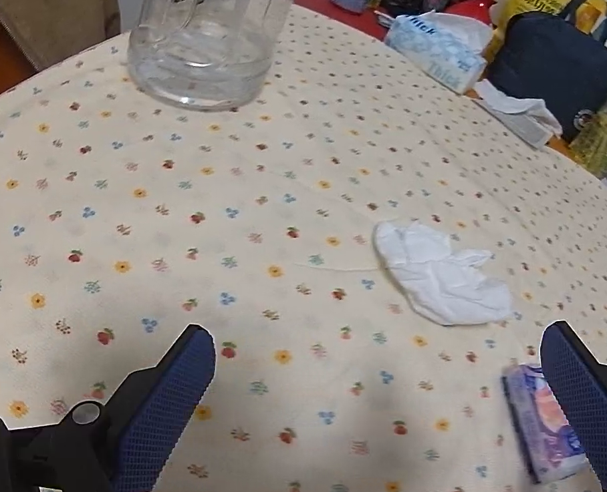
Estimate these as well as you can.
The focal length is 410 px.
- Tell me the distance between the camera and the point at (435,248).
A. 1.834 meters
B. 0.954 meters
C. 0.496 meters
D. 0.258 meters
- D.
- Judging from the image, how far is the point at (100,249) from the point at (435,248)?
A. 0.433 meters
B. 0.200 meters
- B.
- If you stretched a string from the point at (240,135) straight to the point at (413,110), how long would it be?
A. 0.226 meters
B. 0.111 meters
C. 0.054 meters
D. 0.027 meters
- A.
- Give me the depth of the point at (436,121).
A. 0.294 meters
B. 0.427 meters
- B.
